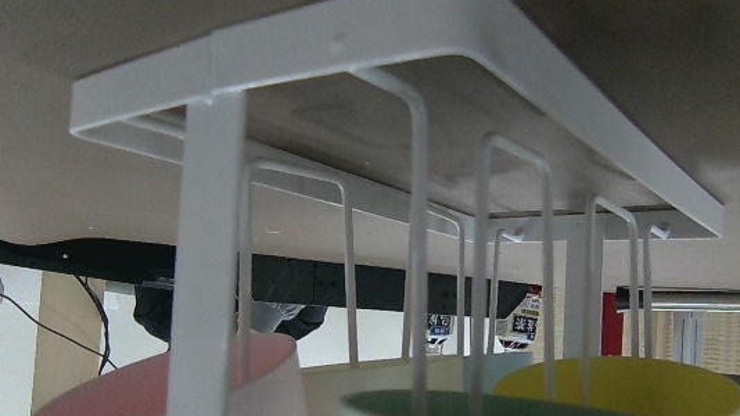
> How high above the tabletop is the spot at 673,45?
around 0.0 cm
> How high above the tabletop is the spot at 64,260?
around 2.0 cm
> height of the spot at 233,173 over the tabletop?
around 3.2 cm
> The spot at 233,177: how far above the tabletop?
around 3.2 cm
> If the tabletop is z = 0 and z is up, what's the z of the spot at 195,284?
around 5.6 cm
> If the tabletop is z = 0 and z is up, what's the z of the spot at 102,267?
around 2.3 cm
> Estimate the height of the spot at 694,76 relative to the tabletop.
around 0.0 cm
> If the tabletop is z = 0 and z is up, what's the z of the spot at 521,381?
around 7.9 cm
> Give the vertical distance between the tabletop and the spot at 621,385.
around 7.8 cm
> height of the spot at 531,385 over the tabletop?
around 8.0 cm
